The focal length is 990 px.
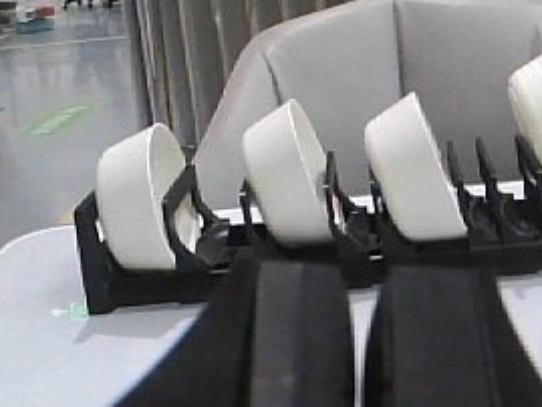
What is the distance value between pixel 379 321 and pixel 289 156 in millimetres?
609

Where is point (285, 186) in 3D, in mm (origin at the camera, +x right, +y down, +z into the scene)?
(10, -12, 713)

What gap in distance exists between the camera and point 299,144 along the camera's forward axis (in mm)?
721

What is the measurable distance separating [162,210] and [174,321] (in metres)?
0.080

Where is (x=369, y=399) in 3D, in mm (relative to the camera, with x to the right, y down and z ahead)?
(10, 19, 97)

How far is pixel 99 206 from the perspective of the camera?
73.0 centimetres

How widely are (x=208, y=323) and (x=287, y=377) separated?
11 mm

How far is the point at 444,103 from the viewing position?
106.6cm

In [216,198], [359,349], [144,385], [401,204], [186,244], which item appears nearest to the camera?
[144,385]

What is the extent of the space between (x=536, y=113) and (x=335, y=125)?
38.9 cm

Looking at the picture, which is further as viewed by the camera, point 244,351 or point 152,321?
point 152,321

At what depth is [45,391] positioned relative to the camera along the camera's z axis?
64.0 centimetres

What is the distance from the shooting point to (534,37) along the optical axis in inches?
40.44

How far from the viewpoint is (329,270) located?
0.365ft

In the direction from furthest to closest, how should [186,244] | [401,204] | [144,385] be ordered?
[186,244] > [401,204] > [144,385]

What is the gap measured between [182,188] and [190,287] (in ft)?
0.299

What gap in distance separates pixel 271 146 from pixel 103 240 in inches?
5.48

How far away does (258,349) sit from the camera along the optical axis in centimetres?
9.6

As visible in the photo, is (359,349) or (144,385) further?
(359,349)

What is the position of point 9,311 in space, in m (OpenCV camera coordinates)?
(-0.194, 0.079, 0.776)

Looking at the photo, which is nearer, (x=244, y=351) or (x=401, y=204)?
(x=244, y=351)

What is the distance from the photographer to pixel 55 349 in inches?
27.42

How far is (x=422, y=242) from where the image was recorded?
0.719 m
